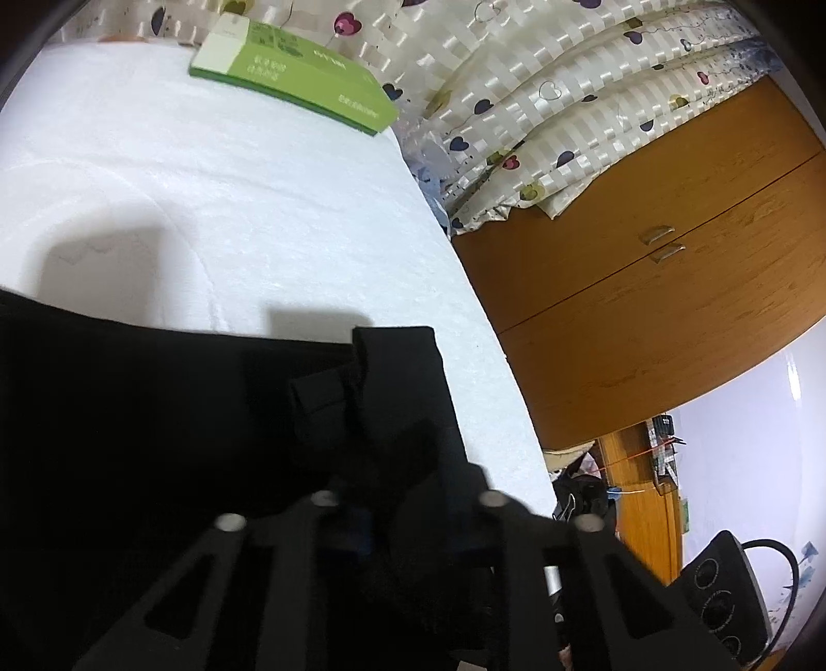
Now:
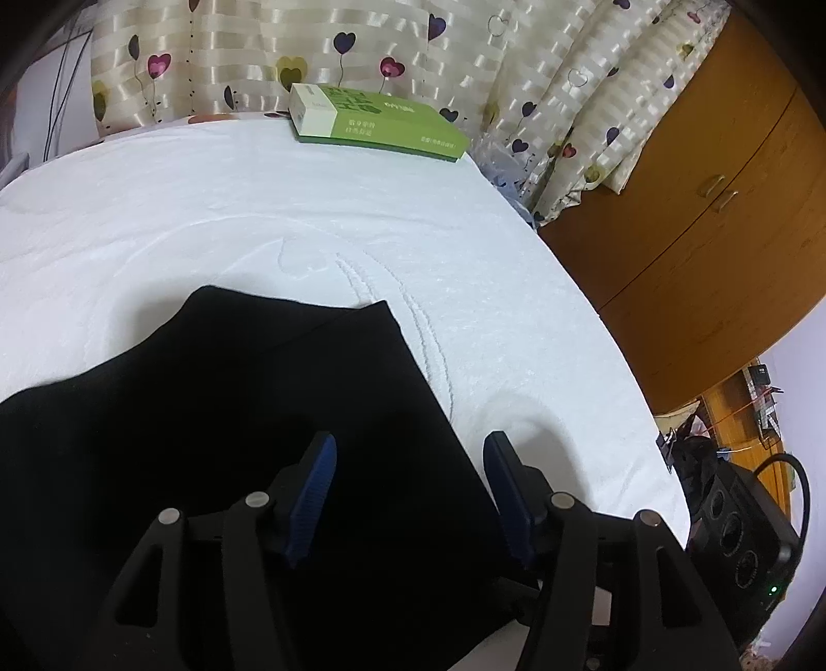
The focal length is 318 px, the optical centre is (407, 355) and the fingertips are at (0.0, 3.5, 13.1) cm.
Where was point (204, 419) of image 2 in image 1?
out of view
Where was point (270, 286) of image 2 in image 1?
[29, 274]
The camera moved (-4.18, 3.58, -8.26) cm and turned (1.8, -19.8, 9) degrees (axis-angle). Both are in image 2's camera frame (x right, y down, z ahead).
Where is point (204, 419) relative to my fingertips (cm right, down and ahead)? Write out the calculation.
Match in image 1: out of view, so can't triangulate
Depth by eye ≈ 12.3 cm
Right of the camera ≈ -9.4 cm
Down from the camera ≈ 3.0 cm
From the fingertips = (right, down, depth) − fingertips = (-9.4, 3.0, 12.3) − (0.0, 3.5, 13.1) = (-9.4, -0.5, -0.8) cm
Between the fingers? no
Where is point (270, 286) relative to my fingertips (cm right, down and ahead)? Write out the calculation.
Match in image 1: (29, 274)
Lens distortion: significant, but it mostly cancels in the depth
With the camera's turn undone = (29, 274) rotated by (-1.8, 19.8, -9) degrees = (219, 341)
Shift in y = 341 − 286 = 55 px
Pixels from centre = 341 − 355 = -14 px
Depth = (focal length × move down − pixels from centre × move ahead) ÷ shift = (318 × 3.58 − (-14) × (-8.26)) ÷ 55 = (1138.44 − 115.64) ÷ 55 = 1022.8 ÷ 55 = 18.6 cm
Right of the camera ≈ -8.7 cm
Down from the camera ≈ -4.4 cm
From the fingertips = (right, down, depth) − fingertips = (-8.7, -4.4, 18.6) − (0.0, 3.5, 13.1) = (-8.7, -7.9, 5.5) cm
Between the fingers? no
